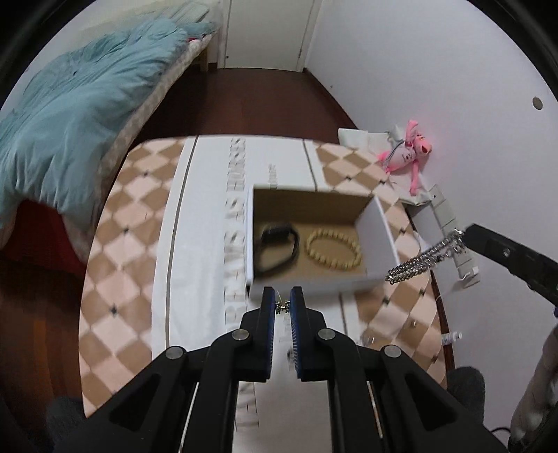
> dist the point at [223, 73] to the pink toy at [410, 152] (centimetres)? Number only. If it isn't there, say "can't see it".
191.0
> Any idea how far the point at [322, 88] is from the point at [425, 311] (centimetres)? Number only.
197.3
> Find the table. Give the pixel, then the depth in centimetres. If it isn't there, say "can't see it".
[115, 244], 24.9 cm
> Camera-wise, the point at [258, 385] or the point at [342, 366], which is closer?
point at [342, 366]
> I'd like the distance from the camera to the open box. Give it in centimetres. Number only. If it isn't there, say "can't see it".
27.4
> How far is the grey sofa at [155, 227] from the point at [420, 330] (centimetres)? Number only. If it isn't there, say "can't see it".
can't see it
